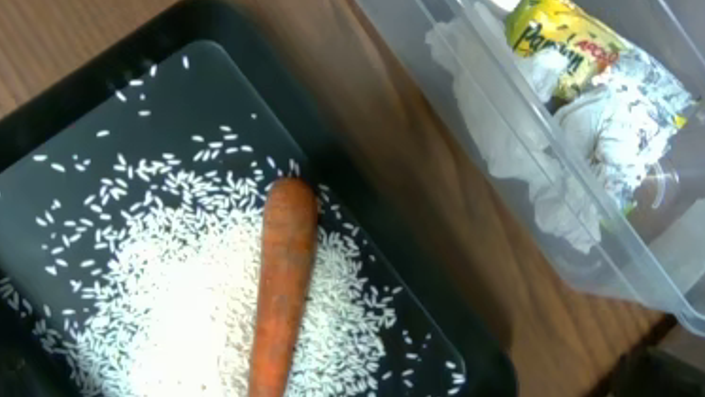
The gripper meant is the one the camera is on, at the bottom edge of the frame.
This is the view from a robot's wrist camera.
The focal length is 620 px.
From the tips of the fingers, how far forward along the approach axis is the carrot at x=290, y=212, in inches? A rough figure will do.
8 inches
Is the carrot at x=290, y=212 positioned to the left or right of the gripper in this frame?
Left
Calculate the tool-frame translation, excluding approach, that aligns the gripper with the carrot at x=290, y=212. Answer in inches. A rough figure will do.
Left: 1 inch, then down: 3 inches
